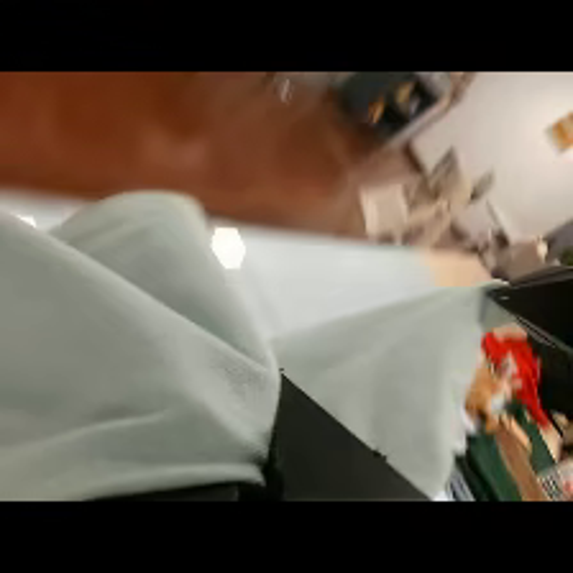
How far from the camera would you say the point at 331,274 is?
1.20 m.
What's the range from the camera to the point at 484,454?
1.24 m.
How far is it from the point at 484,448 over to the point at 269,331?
0.62 m.
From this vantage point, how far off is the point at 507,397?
1.74 m.
